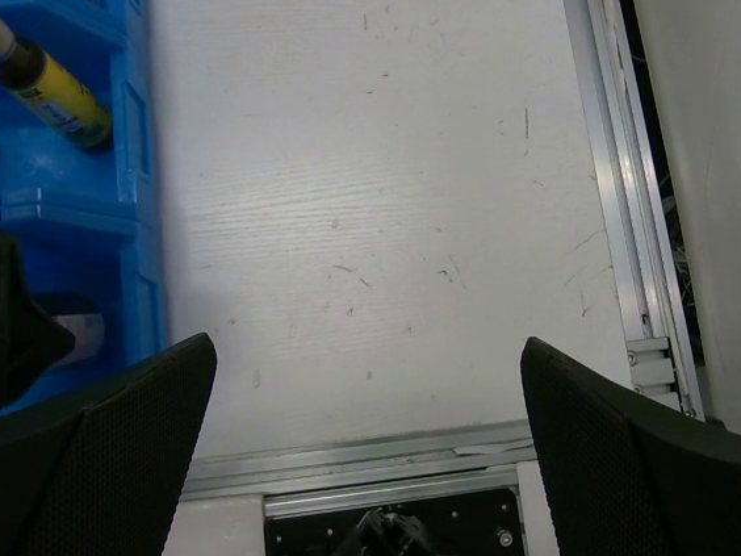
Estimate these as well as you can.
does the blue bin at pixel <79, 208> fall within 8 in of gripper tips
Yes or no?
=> no
